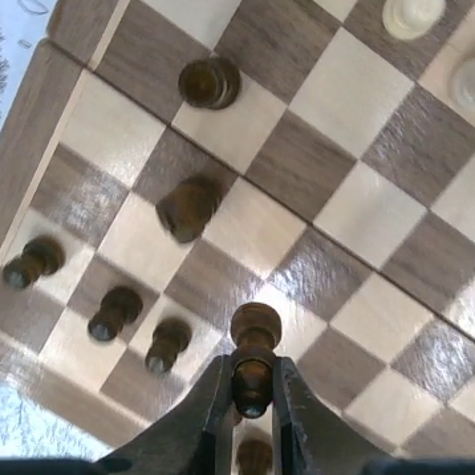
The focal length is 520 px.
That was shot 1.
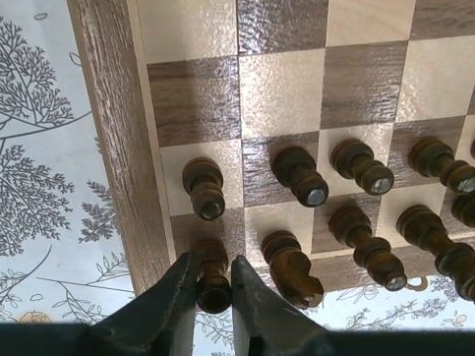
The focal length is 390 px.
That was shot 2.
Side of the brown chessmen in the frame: right.
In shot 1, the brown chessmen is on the left.
